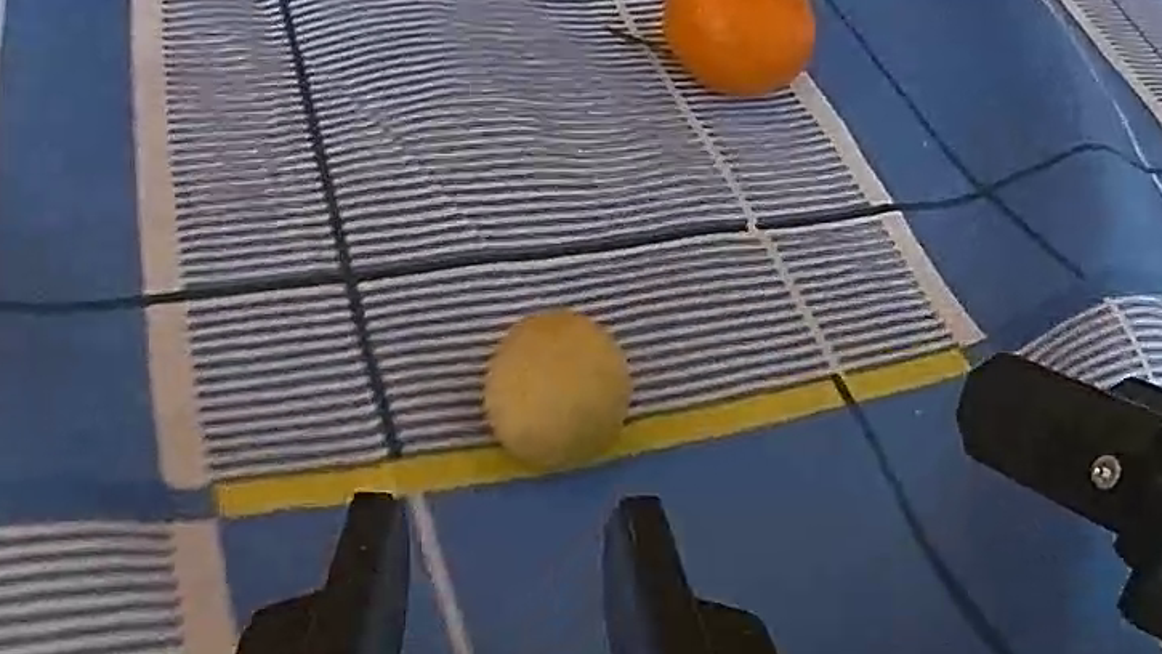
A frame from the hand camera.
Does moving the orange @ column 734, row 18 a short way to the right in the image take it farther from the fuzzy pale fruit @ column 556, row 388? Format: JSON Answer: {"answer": "yes"}
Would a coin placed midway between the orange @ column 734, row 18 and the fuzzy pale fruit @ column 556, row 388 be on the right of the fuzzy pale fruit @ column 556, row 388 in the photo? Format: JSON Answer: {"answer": "yes"}
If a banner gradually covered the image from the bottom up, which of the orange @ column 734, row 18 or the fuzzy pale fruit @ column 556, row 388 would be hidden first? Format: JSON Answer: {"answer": "the fuzzy pale fruit"}
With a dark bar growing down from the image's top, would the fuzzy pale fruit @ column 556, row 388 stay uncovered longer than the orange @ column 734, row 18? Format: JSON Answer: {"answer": "yes"}
